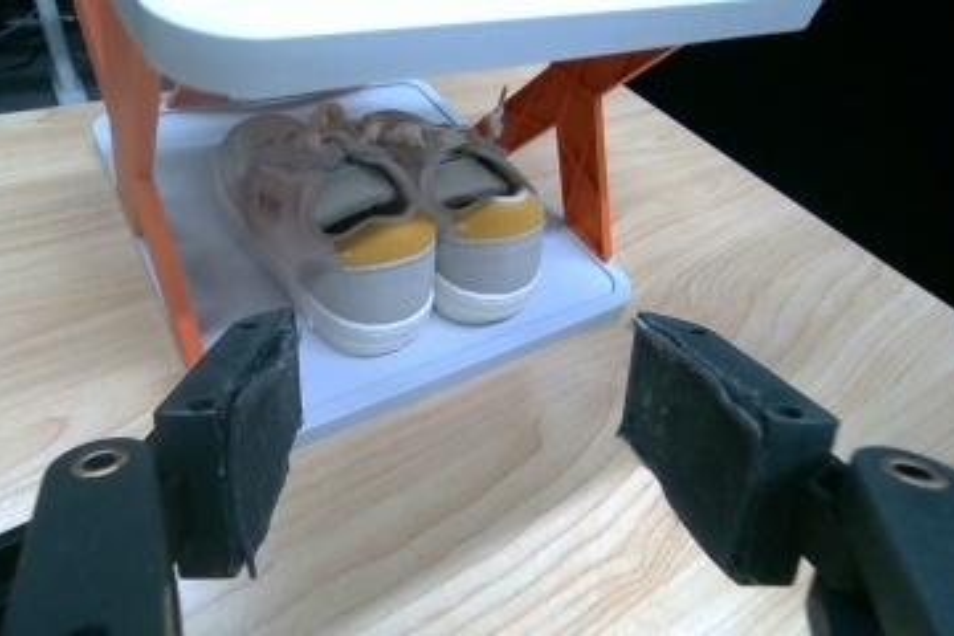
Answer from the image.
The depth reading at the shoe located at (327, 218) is 26.5 centimetres.
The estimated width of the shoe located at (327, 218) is 7.8 centimetres.
